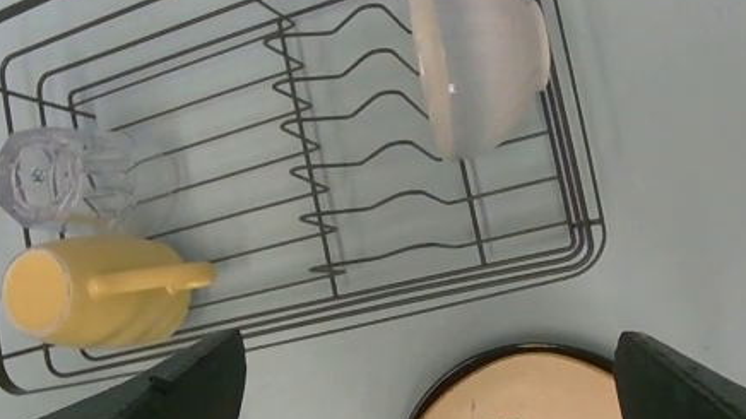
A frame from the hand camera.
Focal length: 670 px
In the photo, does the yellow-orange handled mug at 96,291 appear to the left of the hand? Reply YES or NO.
YES
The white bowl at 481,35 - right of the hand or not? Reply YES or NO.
YES
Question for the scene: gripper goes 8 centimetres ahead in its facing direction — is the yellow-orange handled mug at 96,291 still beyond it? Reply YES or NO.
YES
